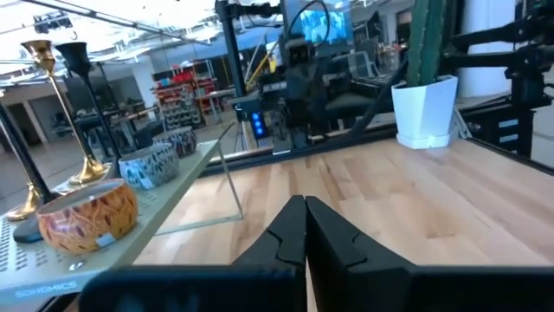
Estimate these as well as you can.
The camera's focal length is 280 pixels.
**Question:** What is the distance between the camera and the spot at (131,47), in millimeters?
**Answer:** Around 3542 mm.

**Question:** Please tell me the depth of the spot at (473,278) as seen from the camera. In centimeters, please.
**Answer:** 4 cm.

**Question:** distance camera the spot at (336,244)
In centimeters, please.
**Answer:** The camera is 7 cm from the spot at (336,244).

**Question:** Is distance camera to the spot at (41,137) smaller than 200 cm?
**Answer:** no

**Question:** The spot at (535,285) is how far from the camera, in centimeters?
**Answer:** The depth is 4 cm.

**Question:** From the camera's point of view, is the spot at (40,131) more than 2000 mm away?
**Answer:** yes

